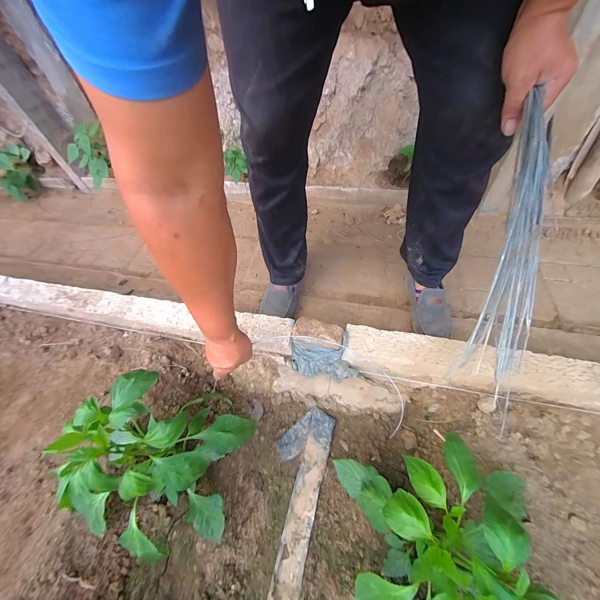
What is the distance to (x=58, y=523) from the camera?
0.505 m

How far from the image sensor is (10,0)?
0.936 m

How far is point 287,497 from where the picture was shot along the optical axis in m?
0.589

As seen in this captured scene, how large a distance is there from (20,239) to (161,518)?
1.337m

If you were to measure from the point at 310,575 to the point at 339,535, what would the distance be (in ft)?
0.283

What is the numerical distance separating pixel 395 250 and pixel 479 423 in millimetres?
579

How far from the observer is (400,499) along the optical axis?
0.351 metres

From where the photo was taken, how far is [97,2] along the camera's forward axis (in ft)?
0.491

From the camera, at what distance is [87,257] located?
1043mm

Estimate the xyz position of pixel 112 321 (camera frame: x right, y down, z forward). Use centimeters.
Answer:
(-55.0, 6.2, 75.7)

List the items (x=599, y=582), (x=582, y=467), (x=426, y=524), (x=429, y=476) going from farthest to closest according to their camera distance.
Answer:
(x=582, y=467)
(x=599, y=582)
(x=429, y=476)
(x=426, y=524)

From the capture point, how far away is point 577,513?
48.9 cm

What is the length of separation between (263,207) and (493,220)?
888mm

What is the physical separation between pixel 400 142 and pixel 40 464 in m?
1.469

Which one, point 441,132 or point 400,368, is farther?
point 400,368

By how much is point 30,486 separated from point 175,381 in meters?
0.379

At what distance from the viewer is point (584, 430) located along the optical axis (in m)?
0.548

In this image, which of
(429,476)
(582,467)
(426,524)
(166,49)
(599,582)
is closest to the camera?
(166,49)

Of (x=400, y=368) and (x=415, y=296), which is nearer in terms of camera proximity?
(x=400, y=368)

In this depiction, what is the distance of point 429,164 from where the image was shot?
51.8 cm

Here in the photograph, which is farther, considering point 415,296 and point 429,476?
point 415,296

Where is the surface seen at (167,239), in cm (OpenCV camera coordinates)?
(-14.3, -6.5, 27.9)

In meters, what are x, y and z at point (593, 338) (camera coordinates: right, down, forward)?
(0.749, 0.099, 0.657)
